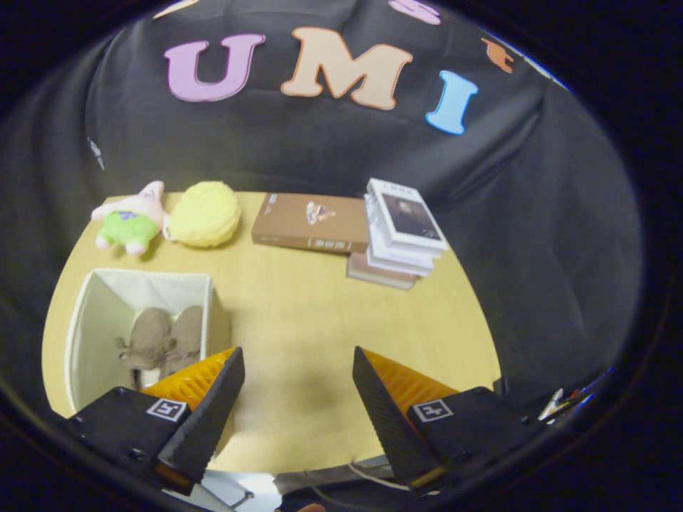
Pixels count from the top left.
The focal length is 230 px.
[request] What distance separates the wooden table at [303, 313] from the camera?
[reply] Estimated at 42.9 cm.
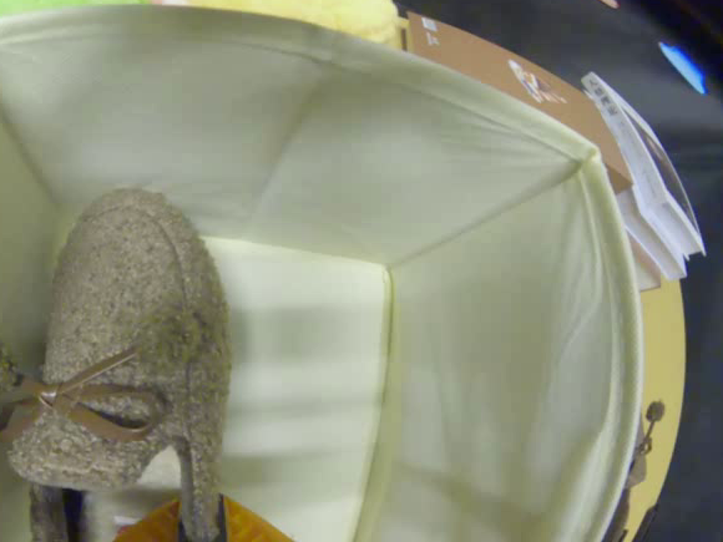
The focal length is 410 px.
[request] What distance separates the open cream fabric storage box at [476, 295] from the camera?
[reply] Estimated at 19.1 cm.
